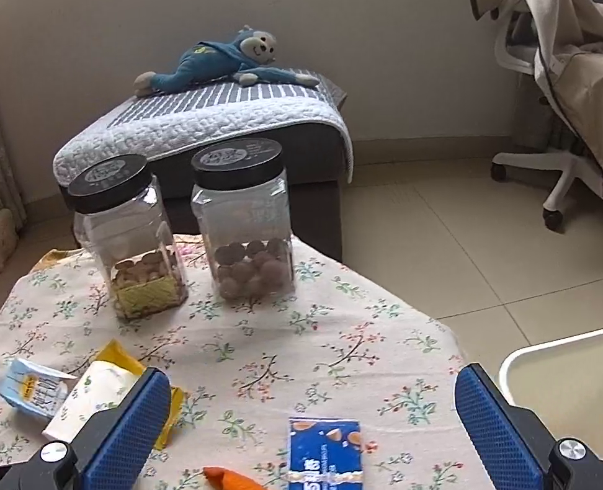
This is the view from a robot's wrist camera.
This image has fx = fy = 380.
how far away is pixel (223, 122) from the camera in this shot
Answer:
It's 61.7 centimetres away.
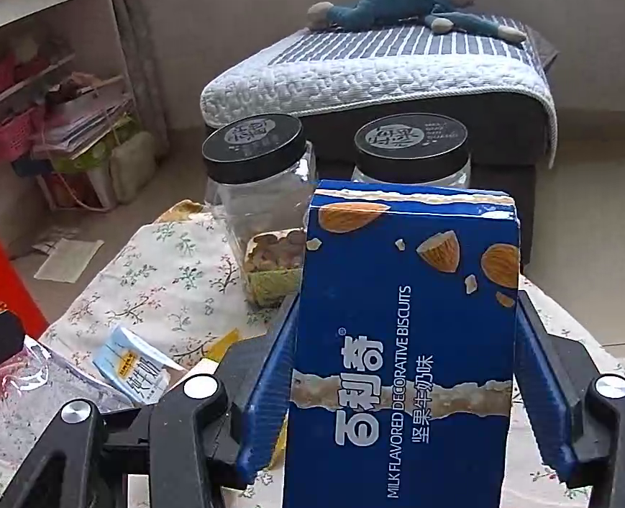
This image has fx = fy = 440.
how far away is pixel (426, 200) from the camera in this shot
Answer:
It's 11.0 centimetres away.
